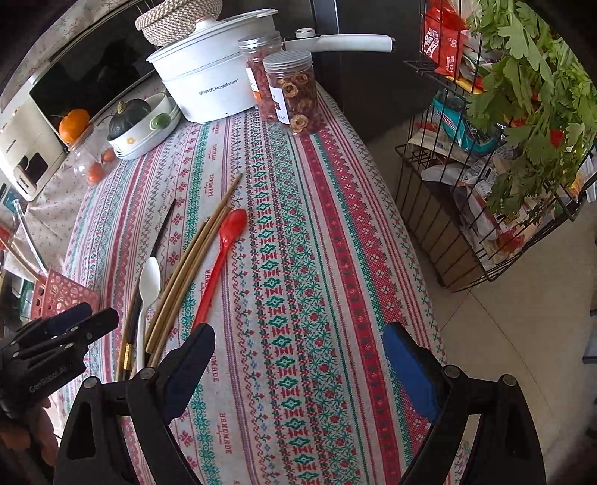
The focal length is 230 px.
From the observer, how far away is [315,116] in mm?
262

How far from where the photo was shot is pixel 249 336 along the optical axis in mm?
190

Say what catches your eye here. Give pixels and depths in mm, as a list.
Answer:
- red spoon (220, 254): 224 mm

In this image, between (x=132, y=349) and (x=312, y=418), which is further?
(x=132, y=349)

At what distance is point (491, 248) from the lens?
0.835 ft

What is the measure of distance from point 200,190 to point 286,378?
245mm

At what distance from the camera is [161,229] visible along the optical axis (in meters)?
0.254

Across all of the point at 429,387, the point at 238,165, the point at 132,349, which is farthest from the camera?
the point at 238,165

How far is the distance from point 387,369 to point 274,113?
353 millimetres

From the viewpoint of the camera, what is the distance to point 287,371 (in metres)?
0.172

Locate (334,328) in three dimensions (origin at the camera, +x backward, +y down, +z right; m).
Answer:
(-0.180, 0.054, 0.027)

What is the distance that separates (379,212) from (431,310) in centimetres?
10.6

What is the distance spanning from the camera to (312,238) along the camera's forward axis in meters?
0.218

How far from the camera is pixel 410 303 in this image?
0.174 meters

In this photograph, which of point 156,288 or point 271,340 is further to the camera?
point 156,288

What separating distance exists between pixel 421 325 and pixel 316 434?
0.123m

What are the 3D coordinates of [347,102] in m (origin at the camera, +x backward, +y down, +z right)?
(-0.470, -0.406, 0.119)

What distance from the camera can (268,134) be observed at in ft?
0.971
